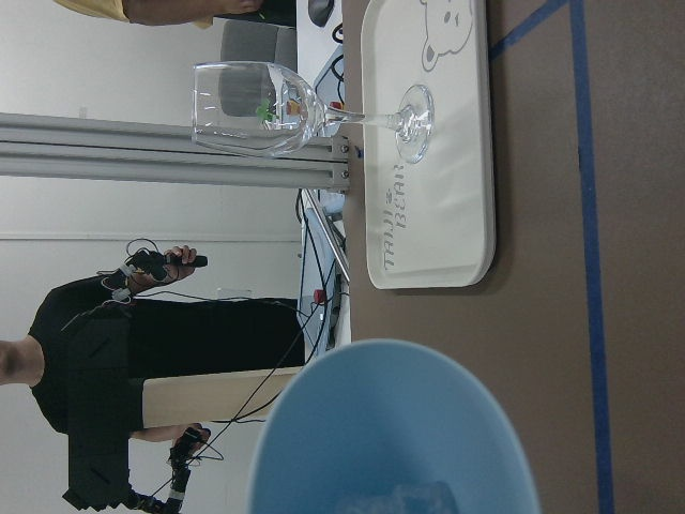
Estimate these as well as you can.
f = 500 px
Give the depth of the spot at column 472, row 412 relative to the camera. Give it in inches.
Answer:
~6.9 inches
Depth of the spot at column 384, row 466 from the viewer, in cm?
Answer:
~19.3 centimeters
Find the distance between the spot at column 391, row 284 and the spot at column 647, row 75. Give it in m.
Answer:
~0.294 meters
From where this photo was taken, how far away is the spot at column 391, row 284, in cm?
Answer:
~48.8 centimeters
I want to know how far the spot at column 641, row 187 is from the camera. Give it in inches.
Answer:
~9.3 inches
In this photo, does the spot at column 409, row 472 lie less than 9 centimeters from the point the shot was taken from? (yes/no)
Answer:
no
